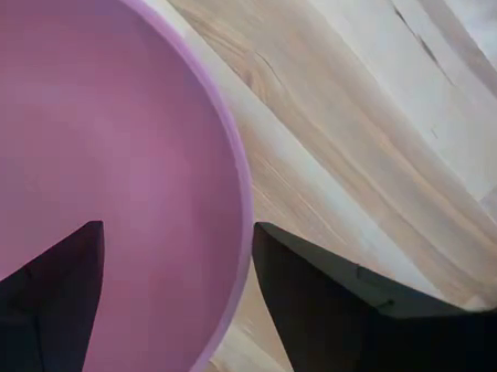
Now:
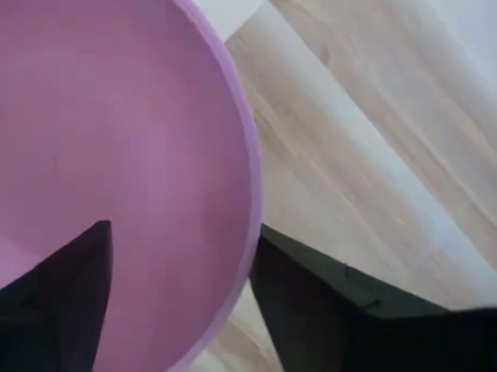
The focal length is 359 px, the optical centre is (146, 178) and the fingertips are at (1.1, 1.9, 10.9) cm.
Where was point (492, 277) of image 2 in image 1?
[419, 277]
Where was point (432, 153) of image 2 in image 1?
[351, 162]
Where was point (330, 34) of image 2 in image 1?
[251, 58]
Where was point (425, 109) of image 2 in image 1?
[341, 123]
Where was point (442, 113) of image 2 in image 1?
[356, 125]
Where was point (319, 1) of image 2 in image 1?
[240, 29]
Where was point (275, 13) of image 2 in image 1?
[202, 42]
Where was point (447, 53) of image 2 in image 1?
[354, 72]
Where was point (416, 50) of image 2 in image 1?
[328, 70]
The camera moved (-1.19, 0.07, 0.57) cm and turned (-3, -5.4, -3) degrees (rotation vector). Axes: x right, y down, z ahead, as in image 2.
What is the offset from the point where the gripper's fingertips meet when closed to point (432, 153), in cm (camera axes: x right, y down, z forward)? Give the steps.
In image 1: (351, 162)
Lens distortion: small
With the camera's turn undone = (351, 162) rotated by (3, 5.4, 3) degrees = (400, 154)
Parallax in x = 400 − 432 = -32 px
Pixels from centre = 400 − 146 = 254 px
Depth = (focal length × move right − pixels from centre × move ahead) / parallax = (359 × (-1.19) − 254 × 0.57) / (-32) = (-427.21 − 144.78) / (-32) = -571.99 / (-32) = 17.9 cm
Right of the camera = (x − centre x) × depth / focal length = (432 − 146) × 17.9 / 359 = 14.3 cm
Down from the camera = (y − centre y) × depth / focal length = (153 − 178) × 17.9 / 359 = -1.2 cm
Offset = (right, down, depth) − fingertips = (14.3, -1.2, 17.9) − (1.1, 1.9, 10.9) = (13.2, -3.1, 7.0) cm
If I closed now, would that point be between the fingertips? no
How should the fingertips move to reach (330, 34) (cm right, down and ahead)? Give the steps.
In image 1: (251, 58)
Lens distortion: small
With the camera's turn undone = (251, 58) rotated by (3, 5.4, 3) degrees = (298, 39)
Parallax in x = 298 − 330 = -32 px
Pixels from centre = 298 − 146 = 152 px
Depth = (focal length × move right − pixels from centre × move ahead) / parallax = (359 × (-1.19) − 152 × 0.57) / (-32) = (-427.21 − 86.64) / (-32) = -513.85 / (-32) = 16.1 cm
Right of the camera = (x − centre x) × depth / focal length = (330 − 146) × 16.1 / 359 = 8.3 cm
Down from the camera = (y − centre y) × depth / focal length = (34 − 178) × 16.1 / 359 = -6.5 cm
Offset = (right, down, depth) − fingertips = (8.3, -6.5, 16.1) − (1.1, 1.9, 10.9) = (7.2, -8.4, 5.2) cm
If I closed now, would that point be between the fingertips? no
